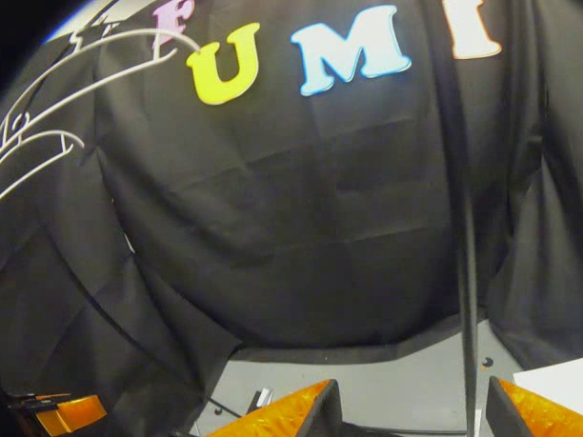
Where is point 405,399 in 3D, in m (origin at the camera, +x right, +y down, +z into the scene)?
(0.346, 0.727, 0.850)

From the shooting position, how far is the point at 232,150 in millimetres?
1034

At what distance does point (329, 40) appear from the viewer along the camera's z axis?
0.83 m

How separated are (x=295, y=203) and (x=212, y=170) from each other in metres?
0.34

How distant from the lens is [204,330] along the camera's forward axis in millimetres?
1359

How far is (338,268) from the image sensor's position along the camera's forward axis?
1053 mm

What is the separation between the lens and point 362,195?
941 millimetres

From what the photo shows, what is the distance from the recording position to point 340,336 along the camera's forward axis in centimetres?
118.2

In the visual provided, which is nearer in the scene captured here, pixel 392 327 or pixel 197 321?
pixel 392 327

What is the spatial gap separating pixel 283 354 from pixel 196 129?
1137mm

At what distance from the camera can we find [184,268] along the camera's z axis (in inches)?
49.39

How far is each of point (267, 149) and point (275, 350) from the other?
1014 mm

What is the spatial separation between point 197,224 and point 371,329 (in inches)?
32.92

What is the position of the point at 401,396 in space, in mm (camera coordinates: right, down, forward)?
(337, 722, 868)

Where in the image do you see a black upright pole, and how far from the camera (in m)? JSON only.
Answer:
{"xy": [460, 222], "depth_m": 0.207}

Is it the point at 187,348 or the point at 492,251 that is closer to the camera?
the point at 492,251

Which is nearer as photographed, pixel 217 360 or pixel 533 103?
pixel 533 103

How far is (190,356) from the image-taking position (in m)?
1.26
